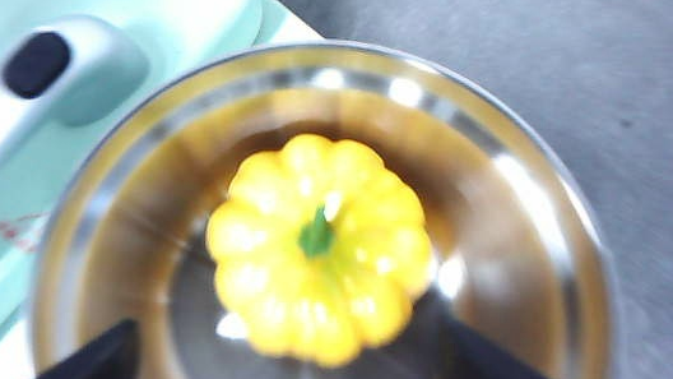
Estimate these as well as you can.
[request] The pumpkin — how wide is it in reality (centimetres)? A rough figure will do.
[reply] 7 centimetres
